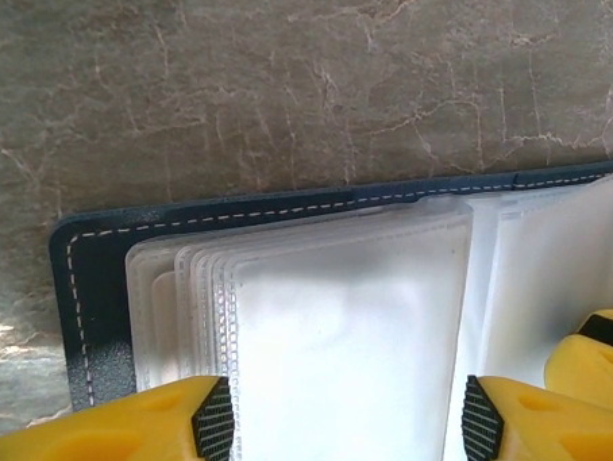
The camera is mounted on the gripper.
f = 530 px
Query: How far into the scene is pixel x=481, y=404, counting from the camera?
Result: Roughly 8.3 cm.
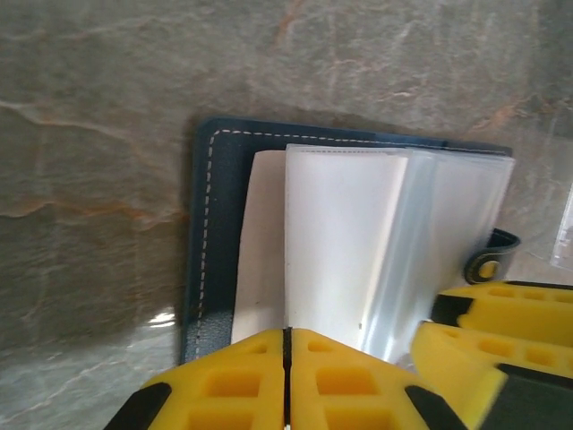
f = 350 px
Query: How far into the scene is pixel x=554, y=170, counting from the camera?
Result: Roughly 22.0 cm.
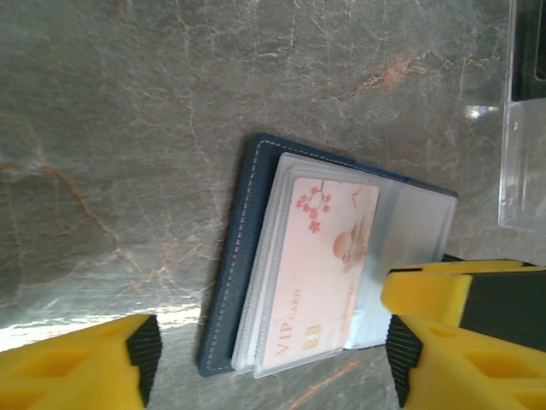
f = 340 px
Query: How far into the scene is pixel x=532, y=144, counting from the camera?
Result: Roughly 26.2 cm.
